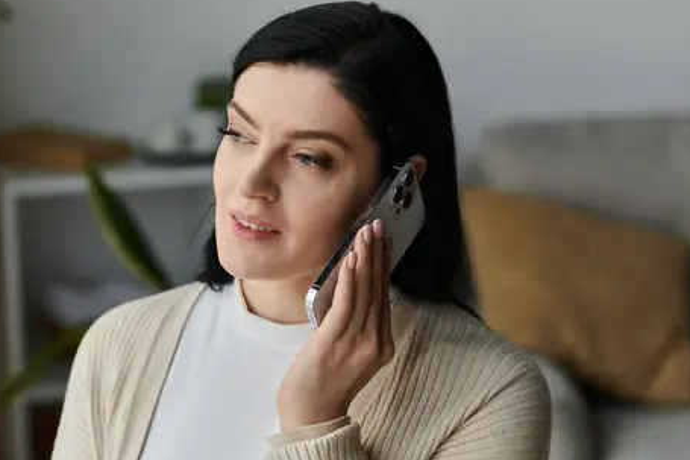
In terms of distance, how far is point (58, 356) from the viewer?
266cm

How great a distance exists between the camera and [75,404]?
1.22 meters

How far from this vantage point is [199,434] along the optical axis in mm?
1160

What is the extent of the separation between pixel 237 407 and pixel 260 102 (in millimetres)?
246

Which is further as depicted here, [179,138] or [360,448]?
[179,138]

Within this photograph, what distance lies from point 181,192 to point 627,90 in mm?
928

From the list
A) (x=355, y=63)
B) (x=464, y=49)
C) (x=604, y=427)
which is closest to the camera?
(x=355, y=63)

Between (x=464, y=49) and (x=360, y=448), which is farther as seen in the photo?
(x=464, y=49)

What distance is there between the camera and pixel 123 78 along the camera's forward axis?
2.79 meters

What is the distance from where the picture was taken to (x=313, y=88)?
108cm

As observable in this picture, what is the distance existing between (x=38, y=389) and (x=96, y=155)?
426 millimetres

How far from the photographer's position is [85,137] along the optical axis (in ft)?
8.83

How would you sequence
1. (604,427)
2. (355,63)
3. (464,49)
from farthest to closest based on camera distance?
(464,49)
(604,427)
(355,63)

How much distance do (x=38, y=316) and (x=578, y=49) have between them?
1.19 m

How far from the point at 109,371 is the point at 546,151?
5.27ft

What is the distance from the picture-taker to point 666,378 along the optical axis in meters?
2.49

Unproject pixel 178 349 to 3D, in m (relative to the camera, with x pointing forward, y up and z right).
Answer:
(1.21, -0.10, -0.14)

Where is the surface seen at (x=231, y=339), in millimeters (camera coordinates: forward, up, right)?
(1197, -88, -92)

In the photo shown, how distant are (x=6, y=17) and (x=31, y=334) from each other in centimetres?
59

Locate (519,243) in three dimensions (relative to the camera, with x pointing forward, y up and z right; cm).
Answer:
(252, -2, 30)

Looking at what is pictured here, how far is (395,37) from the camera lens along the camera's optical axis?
1.11m

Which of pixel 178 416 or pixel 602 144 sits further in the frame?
pixel 602 144

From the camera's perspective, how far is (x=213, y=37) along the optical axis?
9.23 ft
